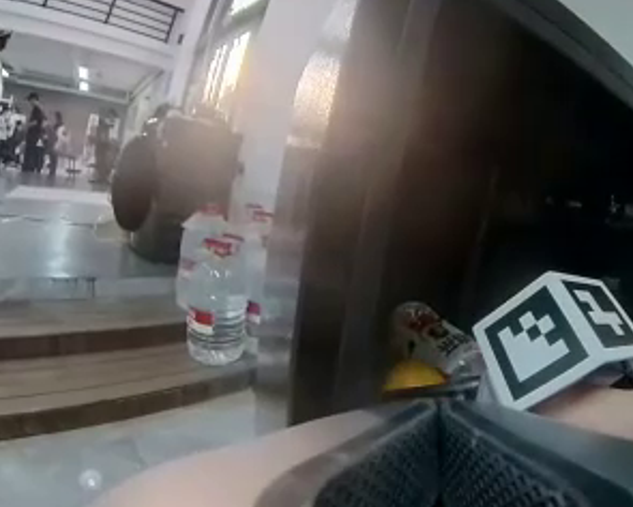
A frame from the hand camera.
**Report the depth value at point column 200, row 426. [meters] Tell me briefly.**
Depth: 1.32 m.

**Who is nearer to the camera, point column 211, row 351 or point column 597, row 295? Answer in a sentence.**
It looks like point column 597, row 295 is nearer.

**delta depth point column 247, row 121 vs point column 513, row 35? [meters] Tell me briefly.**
Just about 2.84 m.

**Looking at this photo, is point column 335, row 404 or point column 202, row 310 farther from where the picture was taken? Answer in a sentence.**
It would be point column 202, row 310.

